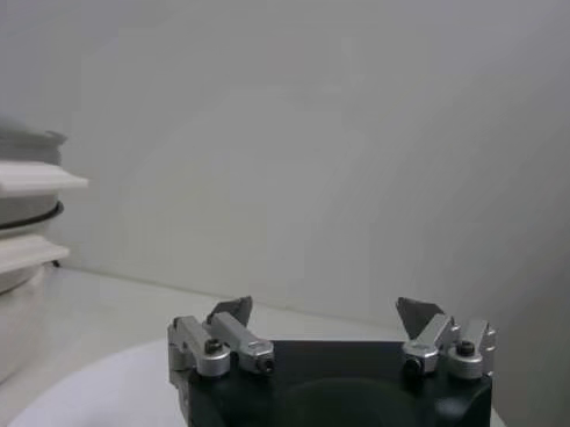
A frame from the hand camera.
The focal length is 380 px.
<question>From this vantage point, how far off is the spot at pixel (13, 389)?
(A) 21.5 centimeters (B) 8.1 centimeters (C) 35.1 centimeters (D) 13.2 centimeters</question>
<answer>(C) 35.1 centimeters</answer>
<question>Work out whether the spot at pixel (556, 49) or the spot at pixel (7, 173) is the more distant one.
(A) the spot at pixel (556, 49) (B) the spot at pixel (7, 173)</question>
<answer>(A) the spot at pixel (556, 49)</answer>
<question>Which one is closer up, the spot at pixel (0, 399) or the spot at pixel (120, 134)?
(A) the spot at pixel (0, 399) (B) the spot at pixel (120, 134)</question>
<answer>(A) the spot at pixel (0, 399)</answer>
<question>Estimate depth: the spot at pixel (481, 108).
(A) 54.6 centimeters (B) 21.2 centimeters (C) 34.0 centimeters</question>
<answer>(A) 54.6 centimeters</answer>
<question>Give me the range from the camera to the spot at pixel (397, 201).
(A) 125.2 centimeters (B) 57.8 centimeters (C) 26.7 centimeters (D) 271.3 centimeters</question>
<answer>(B) 57.8 centimeters</answer>
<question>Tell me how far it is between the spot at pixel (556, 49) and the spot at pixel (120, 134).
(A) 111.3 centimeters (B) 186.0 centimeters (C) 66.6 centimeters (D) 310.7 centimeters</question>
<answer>(C) 66.6 centimeters</answer>
